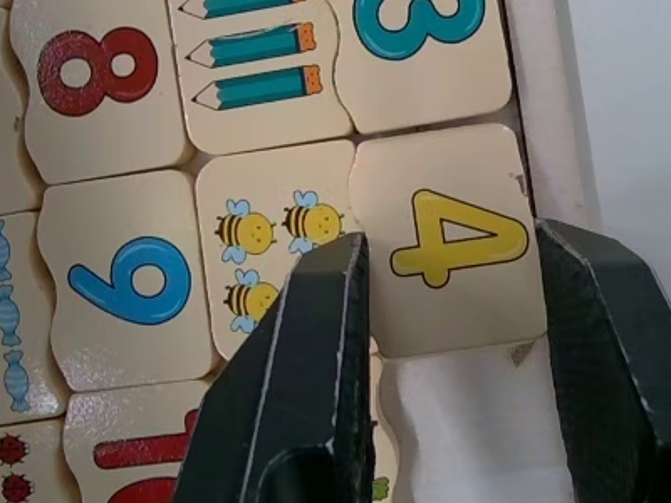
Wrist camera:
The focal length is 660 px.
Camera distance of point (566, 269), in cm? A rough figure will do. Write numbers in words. Nine centimetres.
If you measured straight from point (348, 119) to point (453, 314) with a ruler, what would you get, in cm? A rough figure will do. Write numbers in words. Four centimetres.
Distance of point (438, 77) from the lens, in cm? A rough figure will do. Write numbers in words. Ten centimetres.
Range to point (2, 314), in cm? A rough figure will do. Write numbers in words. Twelve centimetres.
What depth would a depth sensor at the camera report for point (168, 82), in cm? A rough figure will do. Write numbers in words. Eleven centimetres.
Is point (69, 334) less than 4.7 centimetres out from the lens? No.
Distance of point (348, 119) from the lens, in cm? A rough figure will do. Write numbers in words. Eleven centimetres.
